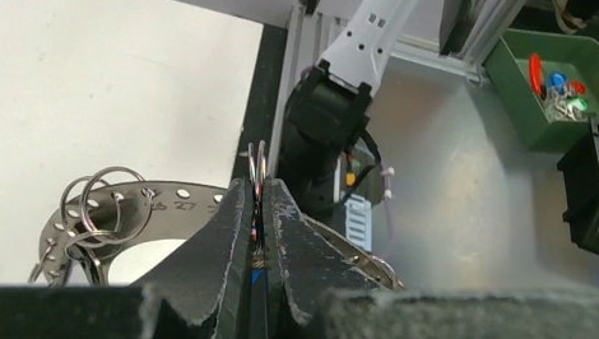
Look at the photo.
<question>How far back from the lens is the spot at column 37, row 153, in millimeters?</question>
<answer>573</answer>
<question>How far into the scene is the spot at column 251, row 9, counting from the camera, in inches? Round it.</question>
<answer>34</answer>
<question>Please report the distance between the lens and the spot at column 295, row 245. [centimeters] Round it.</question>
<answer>10</answer>
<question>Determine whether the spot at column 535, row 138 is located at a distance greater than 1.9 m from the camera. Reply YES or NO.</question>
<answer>NO.</answer>
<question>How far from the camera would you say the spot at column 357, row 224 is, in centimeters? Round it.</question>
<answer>63</answer>
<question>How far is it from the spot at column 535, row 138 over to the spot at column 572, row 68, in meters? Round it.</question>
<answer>0.24</answer>
